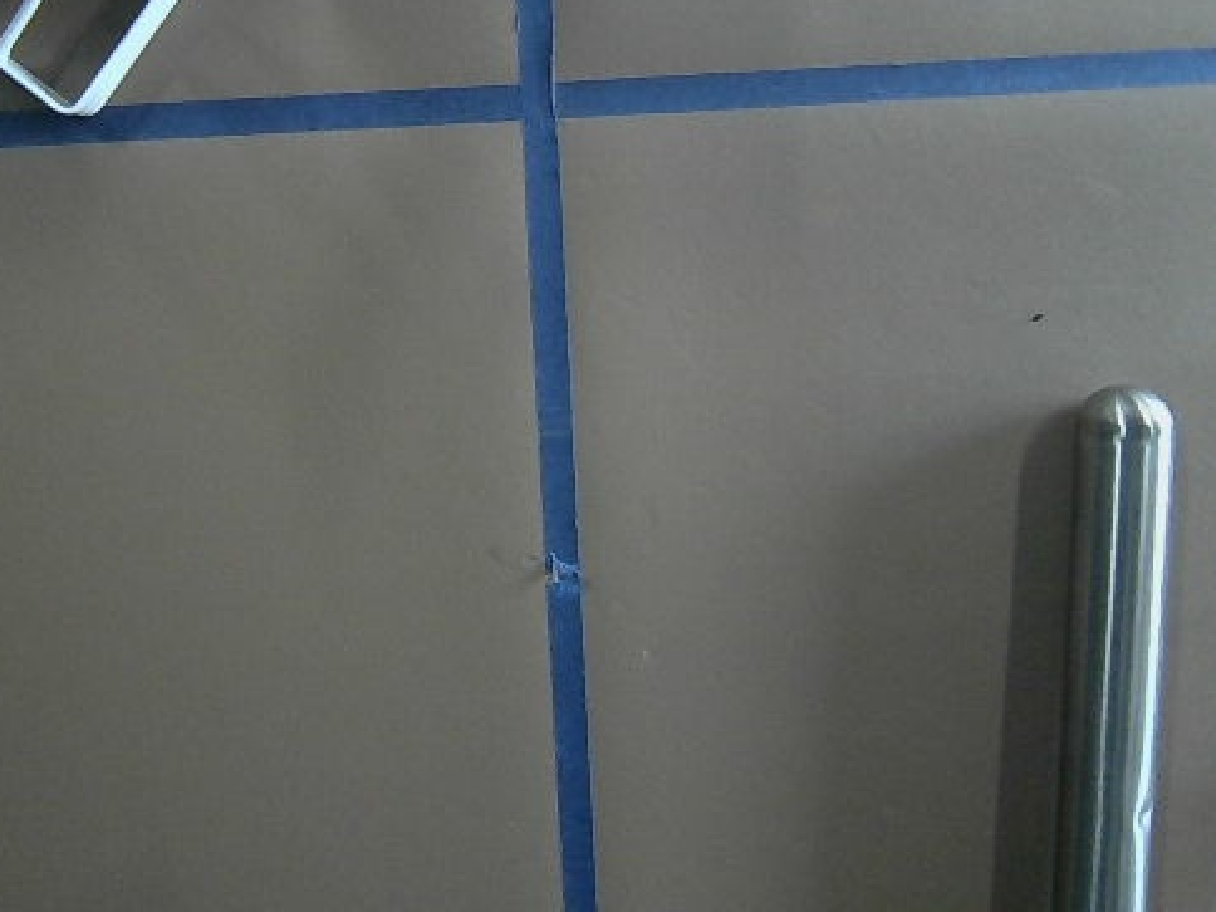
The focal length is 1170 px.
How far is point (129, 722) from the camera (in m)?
0.338
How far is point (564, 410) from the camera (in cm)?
32.9
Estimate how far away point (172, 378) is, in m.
0.327
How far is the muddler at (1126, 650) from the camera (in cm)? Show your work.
Actual span ≈ 2.6 cm
Opposite edges: (1071, 648), (1166, 653)
Span in pixels = √((1166 - 1071)² + (653 - 648)²) = 95 px
Distance = focal length × actual span / span in pixels = 1170 × 2.6 / 95 = 32.0 cm
